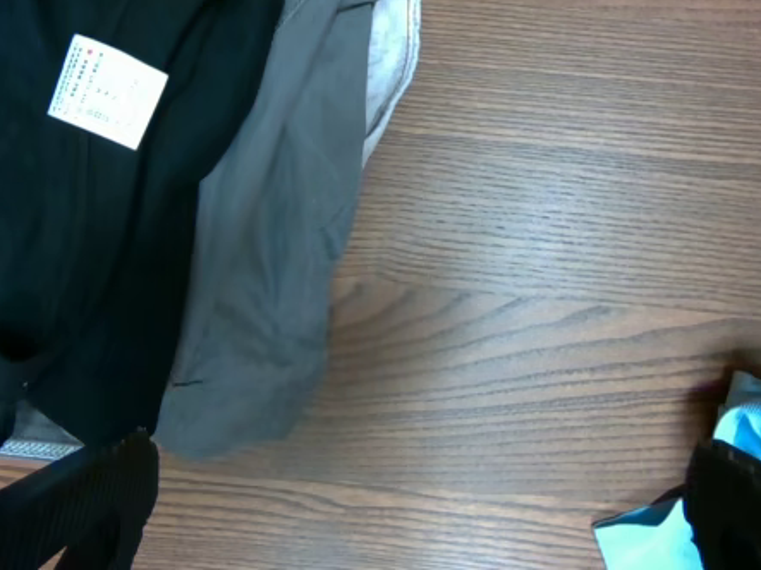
Given the gripper's current pointing direction, how far ahead of the fingertips is the grey garment at pixel column 279, row 191 in inches? Just the number.

6.2

I need to point straight at the small white sewn-in label at pixel column 107, row 95. How much left/right, how much up/down in inches? Just the number. Positive means right and down.

-3.9, -1.7

The grey garment at pixel column 279, row 191, left or right of the fingertips, and how much in inches? Just the number. Count right as positive.

-2.4

Tell me the along-axis distance from the gripper's tips to the small white sewn-in label at pixel column 107, row 95. I need it in inches. Just the number.

4.2

